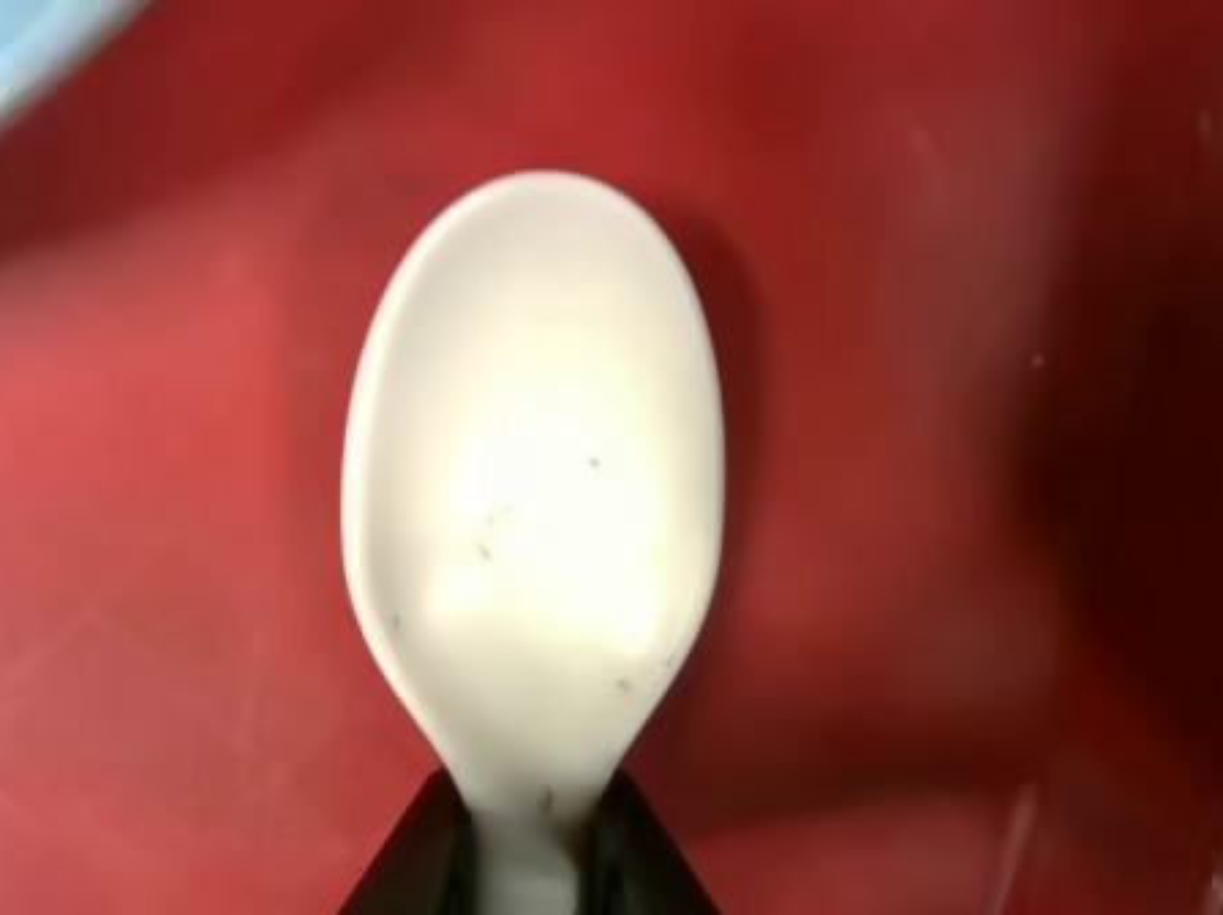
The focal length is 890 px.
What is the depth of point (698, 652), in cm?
8.9
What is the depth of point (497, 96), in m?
0.069
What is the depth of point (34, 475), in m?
0.082
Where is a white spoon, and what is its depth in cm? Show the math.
Pixel: (532, 445)
Edge pixels: (347, 570), (715, 570)
Apparent span = 715 - 347 = 368 px
True span ~ 3.3 cm
Distance = focal length * true span / apparent span = 890 * 3.3 / 368 = 8.0 cm
